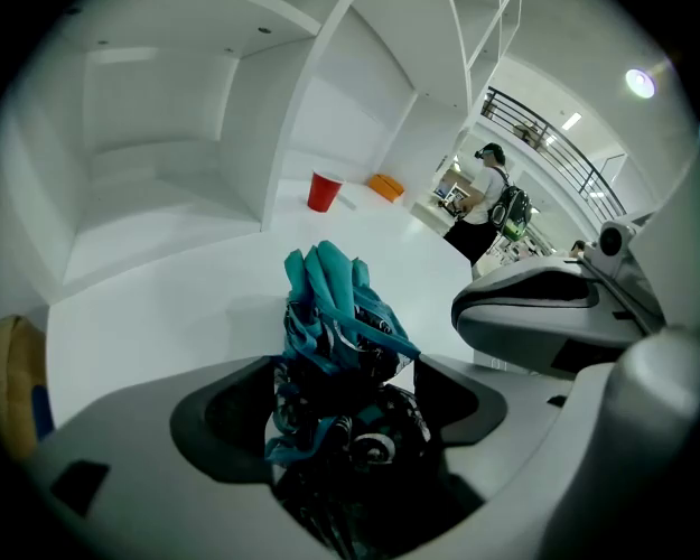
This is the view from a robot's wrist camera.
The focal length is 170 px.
Query: Find the depth of the point at [372, 255]. (in inches)
Result: 13.2
Query: Identify the one closer to the camera: the folded teal patterned umbrella or the point at [435, 251]. Answer NOT_FOUND if you can't see it.
Result: folded teal patterned umbrella
Query: Check if the point at [411, 270] is closer to camera than the point at [262, 323].
Result: No
